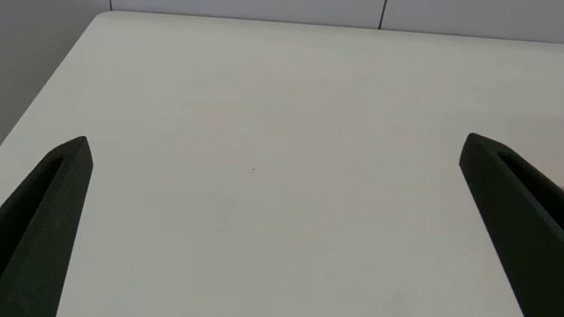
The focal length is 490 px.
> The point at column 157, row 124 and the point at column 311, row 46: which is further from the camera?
The point at column 311, row 46.
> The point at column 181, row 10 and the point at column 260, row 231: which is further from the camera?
The point at column 181, row 10.
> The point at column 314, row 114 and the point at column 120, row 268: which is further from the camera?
The point at column 314, row 114.
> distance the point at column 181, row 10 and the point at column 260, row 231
About 16.5 inches.
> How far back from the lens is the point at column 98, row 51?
About 22.8 inches.
